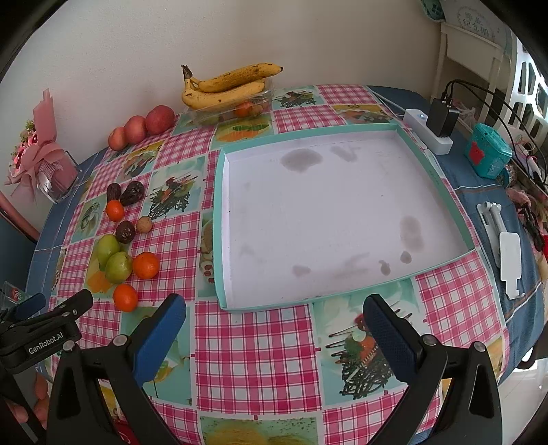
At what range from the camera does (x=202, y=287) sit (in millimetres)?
221

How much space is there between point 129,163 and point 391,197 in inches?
20.38

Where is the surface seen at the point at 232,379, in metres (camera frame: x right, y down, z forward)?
(-0.039, 0.140, 0.166)

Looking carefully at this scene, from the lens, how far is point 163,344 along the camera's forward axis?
75mm

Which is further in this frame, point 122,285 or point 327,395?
point 122,285

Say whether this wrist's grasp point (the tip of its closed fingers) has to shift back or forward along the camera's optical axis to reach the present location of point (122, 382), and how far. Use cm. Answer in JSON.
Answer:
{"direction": "back", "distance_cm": 8.9}

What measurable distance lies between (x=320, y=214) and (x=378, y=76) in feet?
1.638

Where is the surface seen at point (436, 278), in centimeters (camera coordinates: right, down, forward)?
(18.5, 4.9, 18.1)

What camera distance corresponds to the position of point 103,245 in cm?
23.6

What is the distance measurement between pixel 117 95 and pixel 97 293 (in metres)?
0.542

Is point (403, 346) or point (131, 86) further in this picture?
point (131, 86)

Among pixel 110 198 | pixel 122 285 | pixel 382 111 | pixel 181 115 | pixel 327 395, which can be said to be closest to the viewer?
pixel 327 395

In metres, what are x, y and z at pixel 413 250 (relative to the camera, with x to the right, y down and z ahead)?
(0.160, 0.018, 0.201)

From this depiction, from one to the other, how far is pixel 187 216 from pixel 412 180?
32.3 centimetres

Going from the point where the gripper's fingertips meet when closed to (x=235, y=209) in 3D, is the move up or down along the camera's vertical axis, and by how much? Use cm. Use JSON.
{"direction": "up", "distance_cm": 6.9}

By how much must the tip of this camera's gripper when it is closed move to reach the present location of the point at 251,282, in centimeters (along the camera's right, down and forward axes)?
(-2.3, 1.3, 8.5)

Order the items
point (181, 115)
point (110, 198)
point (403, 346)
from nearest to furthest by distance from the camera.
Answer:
1. point (403, 346)
2. point (110, 198)
3. point (181, 115)

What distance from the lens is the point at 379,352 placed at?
0.159m

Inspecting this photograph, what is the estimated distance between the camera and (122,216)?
11.62 inches

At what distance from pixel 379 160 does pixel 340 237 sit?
0.481ft

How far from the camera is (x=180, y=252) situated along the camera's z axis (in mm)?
249

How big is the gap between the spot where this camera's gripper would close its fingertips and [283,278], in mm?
84

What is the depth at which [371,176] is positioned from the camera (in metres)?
0.256

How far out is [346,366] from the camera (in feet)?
0.520

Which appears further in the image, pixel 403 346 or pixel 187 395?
pixel 187 395

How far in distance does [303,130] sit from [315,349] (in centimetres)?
28.2

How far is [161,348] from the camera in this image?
72mm
